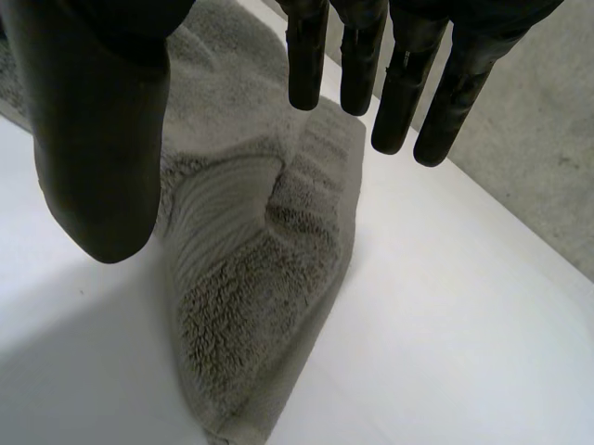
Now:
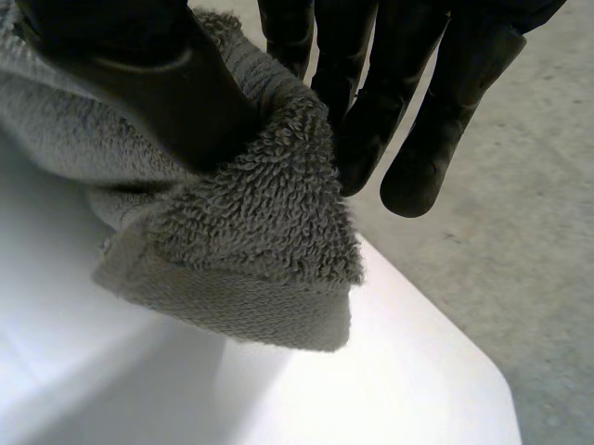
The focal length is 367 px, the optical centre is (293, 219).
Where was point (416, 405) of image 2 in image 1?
[555, 329]
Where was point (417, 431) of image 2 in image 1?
[564, 353]
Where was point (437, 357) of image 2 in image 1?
[560, 287]
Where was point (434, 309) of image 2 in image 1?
[543, 242]
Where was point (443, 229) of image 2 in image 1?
[557, 153]
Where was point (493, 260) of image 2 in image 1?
out of view
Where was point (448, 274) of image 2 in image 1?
[561, 204]
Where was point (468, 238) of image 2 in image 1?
[589, 161]
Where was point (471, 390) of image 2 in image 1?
out of view
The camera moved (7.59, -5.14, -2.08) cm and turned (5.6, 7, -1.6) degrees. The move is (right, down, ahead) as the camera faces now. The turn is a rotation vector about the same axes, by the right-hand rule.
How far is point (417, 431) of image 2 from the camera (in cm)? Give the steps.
Same point in image 1: (564, 353)
Lens distortion: small
Without the rotation = (564, 353) rotated by (-5.6, -7, 1.6) degrees = (505, 390)
Parallax in x = 505 - 417 = 88 px
Pixels from centre = 505 - 293 = 212 px
Depth = (focal length * move right - pixels from centre * move ahead) / parallax = (367 * 7.59 - 212 * (-2.08)) / 88 = (2785.53 - (-440.96)) / 88 = 3226.49 / 88 = 36.7 cm
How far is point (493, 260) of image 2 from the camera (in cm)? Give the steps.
Same point in image 1: out of view, so can't triangulate
Depth by eye ≈ 59.2 cm
